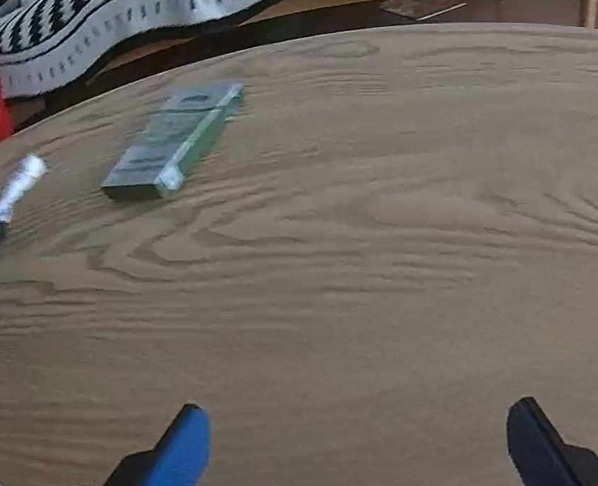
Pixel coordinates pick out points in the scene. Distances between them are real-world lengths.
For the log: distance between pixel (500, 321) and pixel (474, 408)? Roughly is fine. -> 38 millimetres.
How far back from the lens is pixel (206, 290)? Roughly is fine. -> 200 millimetres.
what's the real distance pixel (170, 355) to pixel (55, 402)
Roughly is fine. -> 71 millimetres.
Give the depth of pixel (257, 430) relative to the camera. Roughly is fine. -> 154 millimetres.
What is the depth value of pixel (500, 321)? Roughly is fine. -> 157 millimetres.
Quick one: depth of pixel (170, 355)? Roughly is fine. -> 183 millimetres.
